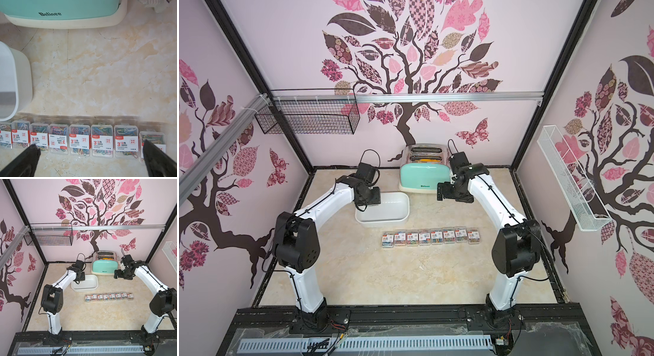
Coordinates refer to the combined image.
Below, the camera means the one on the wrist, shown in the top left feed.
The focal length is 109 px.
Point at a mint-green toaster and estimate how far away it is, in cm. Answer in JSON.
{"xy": [56, 4], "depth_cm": 17.9}
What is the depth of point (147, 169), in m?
0.091
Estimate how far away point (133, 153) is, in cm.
24.1
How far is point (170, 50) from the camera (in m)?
0.230
